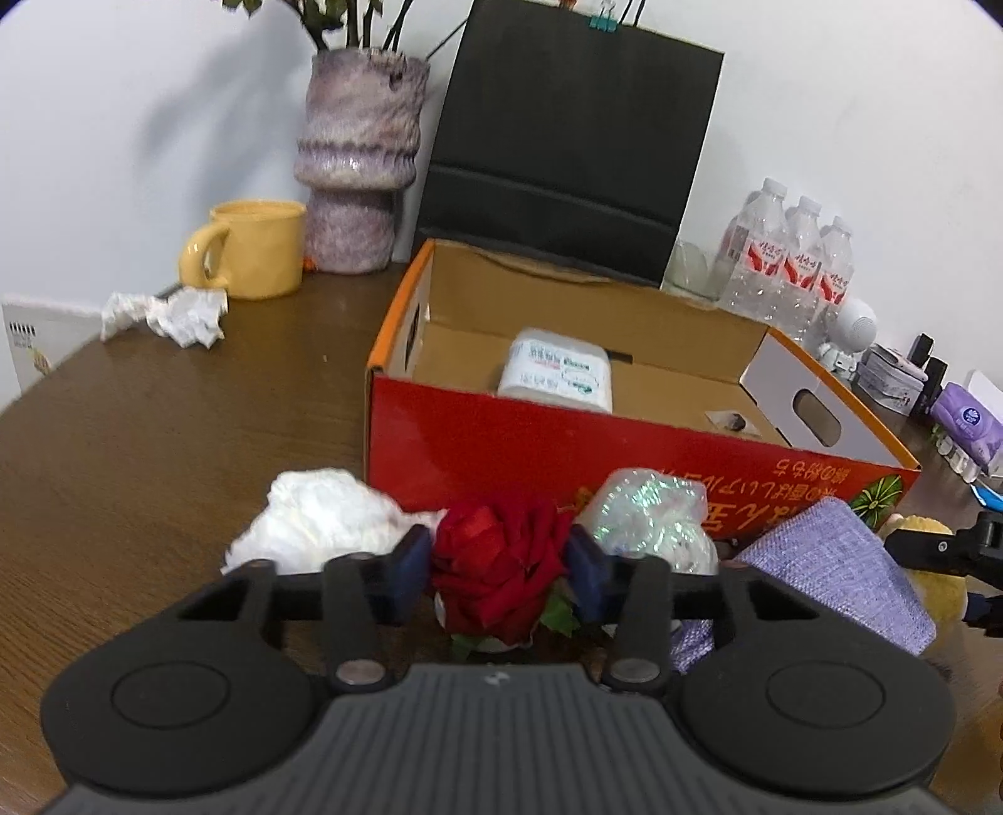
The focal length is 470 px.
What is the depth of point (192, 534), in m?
0.167
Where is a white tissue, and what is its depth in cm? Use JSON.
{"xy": [318, 516], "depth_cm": 15.8}
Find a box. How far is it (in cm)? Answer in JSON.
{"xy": [444, 439], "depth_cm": 17.5}
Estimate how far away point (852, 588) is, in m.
0.140
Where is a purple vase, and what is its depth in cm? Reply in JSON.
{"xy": [360, 140], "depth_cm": 37.5}
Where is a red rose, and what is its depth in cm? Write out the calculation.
Position in the image: (496, 553)
Edges: (487, 635), (508, 496)
Size in pixels = sqrt((508 - 487)^2 + (635 - 496)^2) = 141 px
Real size ≈ 4.6 cm
Depth = focal length * real size / size in pixels = 470 * 4.6 / 141 = 15.3 cm
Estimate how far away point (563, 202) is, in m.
0.420
